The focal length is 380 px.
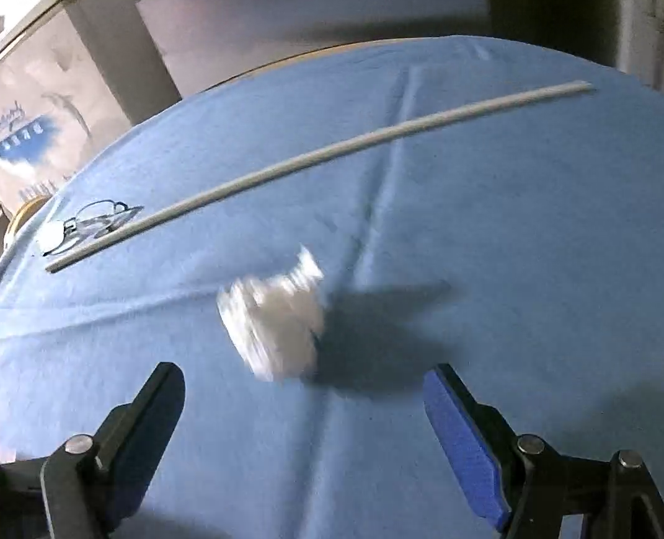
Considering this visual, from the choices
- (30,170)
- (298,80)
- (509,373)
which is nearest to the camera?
(509,373)

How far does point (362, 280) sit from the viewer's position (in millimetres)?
215

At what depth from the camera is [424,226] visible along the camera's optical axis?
0.23 meters

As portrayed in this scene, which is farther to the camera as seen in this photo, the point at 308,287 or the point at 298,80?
the point at 298,80

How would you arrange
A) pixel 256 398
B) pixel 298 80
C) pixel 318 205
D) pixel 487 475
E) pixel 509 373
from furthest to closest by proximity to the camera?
1. pixel 298 80
2. pixel 318 205
3. pixel 256 398
4. pixel 509 373
5. pixel 487 475

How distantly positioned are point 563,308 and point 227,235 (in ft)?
0.74

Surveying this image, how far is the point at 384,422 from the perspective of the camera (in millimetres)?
163

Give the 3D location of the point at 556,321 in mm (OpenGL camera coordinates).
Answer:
(115, -27, -170)

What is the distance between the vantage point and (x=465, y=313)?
0.614 ft

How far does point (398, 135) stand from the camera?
293 millimetres

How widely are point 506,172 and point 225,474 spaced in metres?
0.25

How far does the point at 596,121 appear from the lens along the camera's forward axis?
0.836 ft

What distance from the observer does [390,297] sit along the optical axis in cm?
20.4

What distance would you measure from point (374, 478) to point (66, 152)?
1.25 meters

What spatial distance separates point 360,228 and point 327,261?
0.102 feet

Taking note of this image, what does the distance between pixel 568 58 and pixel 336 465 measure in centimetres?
46.6

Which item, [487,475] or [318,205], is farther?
[318,205]

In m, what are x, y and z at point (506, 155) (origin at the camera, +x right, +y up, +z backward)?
(0.130, 0.082, -0.252)

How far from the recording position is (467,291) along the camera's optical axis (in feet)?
0.64

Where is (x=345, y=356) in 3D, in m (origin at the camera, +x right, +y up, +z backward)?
(0.007, -0.044, -0.188)

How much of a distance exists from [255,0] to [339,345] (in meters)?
0.55

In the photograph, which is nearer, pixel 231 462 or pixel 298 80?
pixel 231 462

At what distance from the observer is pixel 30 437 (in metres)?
0.19
